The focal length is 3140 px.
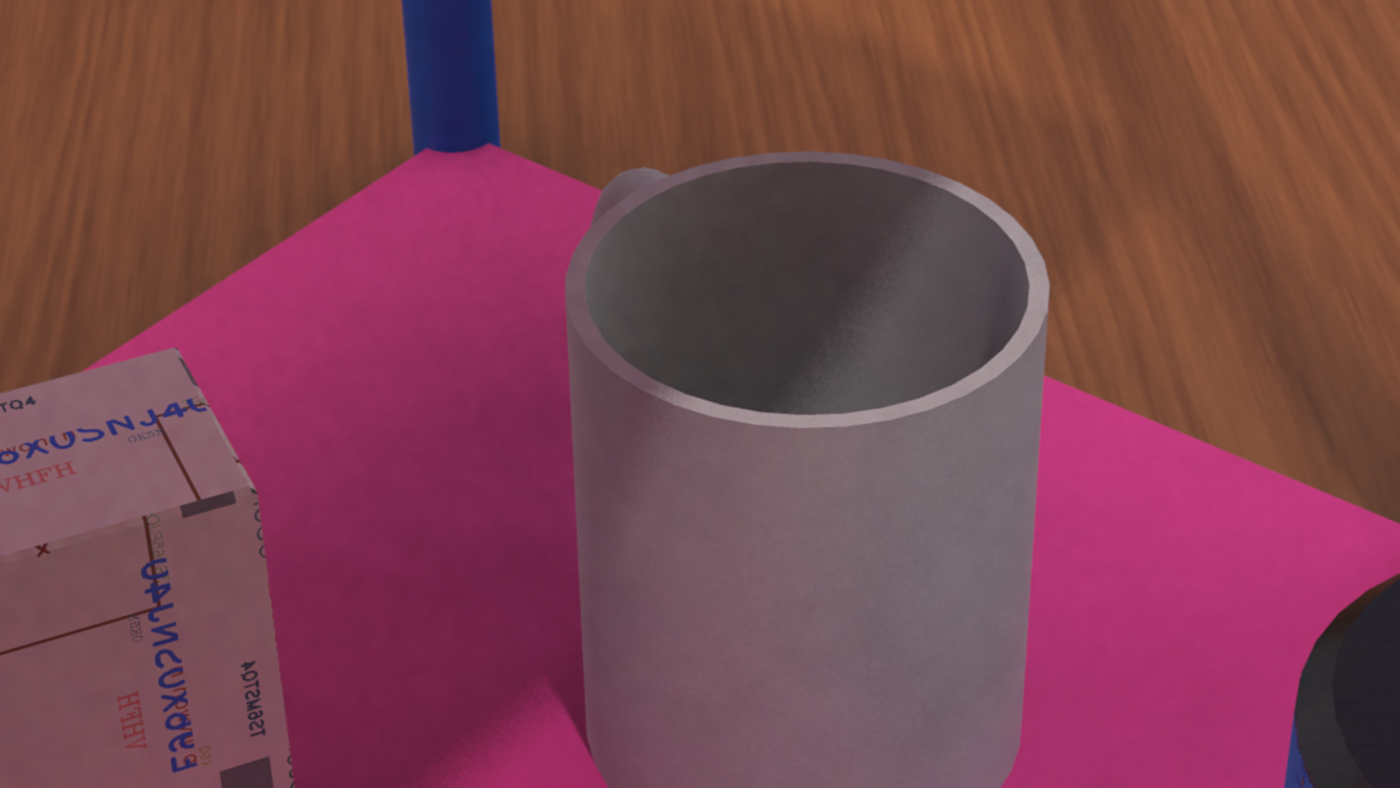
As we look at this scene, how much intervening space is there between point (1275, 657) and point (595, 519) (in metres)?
0.130

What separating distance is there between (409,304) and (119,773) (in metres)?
0.189

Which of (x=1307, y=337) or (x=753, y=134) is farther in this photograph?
(x=753, y=134)

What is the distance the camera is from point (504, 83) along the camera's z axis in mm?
712

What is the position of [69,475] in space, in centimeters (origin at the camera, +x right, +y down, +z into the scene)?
(-8.8, 1.1, 43.7)

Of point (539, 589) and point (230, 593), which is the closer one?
point (230, 593)

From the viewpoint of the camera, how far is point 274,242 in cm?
66.1

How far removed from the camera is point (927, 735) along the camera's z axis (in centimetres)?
48.7

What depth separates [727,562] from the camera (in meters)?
0.463

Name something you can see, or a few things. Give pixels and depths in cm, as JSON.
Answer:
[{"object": "mug", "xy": [804, 528], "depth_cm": 45.6}]

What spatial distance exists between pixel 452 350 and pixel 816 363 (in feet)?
0.364

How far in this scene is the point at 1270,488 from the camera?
0.574m

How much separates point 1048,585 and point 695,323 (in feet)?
0.284

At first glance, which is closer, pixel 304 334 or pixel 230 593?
pixel 230 593

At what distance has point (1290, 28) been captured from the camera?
2.385ft

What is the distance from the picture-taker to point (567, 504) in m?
0.574

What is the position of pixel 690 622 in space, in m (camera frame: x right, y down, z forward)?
(-0.001, 0.034, 0.473)

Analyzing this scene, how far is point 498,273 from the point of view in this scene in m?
0.634
